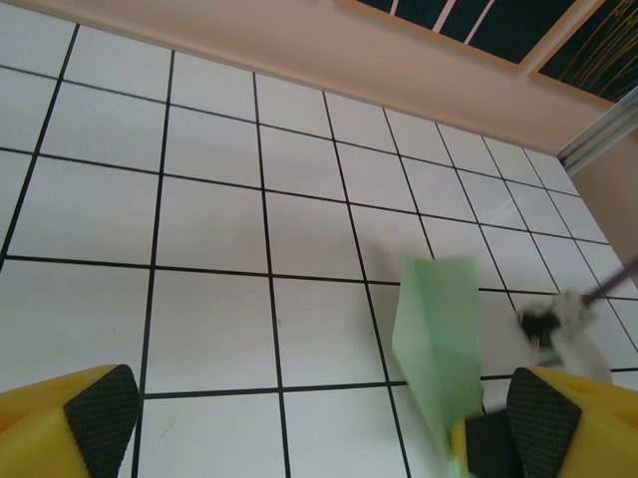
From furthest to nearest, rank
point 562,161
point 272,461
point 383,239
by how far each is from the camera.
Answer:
point 562,161
point 383,239
point 272,461

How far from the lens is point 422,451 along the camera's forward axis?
322 millimetres

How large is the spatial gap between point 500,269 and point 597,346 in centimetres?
15.4

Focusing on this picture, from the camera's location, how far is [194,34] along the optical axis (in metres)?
0.49

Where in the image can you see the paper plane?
(439,334)

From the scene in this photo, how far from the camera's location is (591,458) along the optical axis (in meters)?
0.07

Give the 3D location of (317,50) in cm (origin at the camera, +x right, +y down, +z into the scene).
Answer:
(0.0, -26.1, 53.6)

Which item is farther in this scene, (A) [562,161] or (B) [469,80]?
(A) [562,161]

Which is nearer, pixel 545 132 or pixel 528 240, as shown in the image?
pixel 528 240

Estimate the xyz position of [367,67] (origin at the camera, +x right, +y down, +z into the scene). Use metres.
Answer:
(0.073, -0.252, 0.568)

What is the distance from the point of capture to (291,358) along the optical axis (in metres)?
0.32

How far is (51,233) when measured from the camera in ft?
0.98

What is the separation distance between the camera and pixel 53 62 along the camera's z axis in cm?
38.9

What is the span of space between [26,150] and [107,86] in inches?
4.49

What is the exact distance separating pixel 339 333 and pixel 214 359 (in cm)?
11.2

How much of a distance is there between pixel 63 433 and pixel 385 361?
1.033 ft

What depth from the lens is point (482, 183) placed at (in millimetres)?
589

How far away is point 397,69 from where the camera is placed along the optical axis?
579mm
